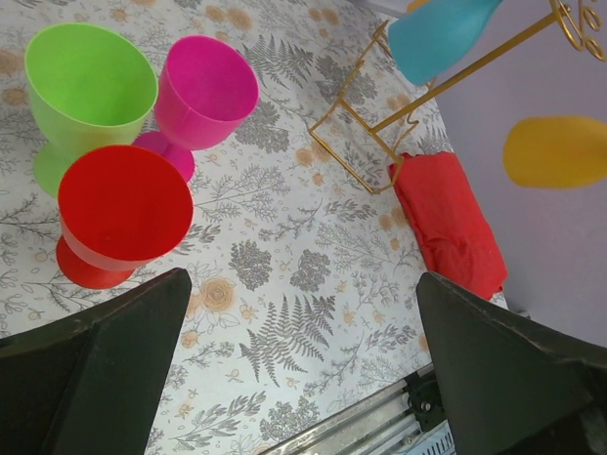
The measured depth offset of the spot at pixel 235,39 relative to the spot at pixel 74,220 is 33.5 centimeters.
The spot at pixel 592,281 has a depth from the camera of 70.4 centimeters.
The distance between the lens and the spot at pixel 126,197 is 27.3 centimeters.
